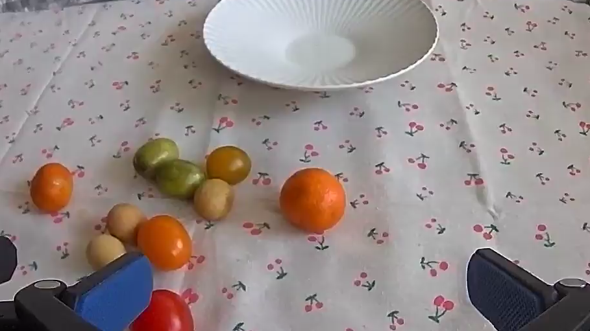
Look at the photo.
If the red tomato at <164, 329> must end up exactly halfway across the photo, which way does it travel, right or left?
Right.

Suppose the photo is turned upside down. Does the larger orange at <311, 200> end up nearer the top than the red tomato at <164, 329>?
No.

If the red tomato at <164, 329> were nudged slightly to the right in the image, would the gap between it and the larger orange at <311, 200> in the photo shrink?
Yes.

